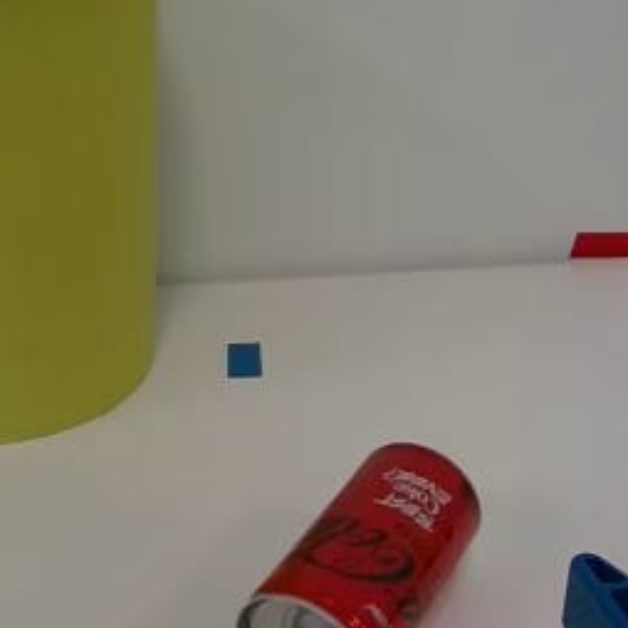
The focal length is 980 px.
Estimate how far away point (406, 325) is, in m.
0.583
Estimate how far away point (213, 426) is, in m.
0.497
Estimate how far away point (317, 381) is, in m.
0.532
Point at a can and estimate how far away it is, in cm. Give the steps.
Location: (339, 611)
Opposite edges: (300, 540), (420, 614)
Size in the image = sqrt((420 - 300)^2 + (614 - 540)^2) = 141 px
Actual size ≈ 4.8 cm
Distance from the camera = focal length * actual size / size in the image = 980 * 4.8 / 141 = 33.4 cm
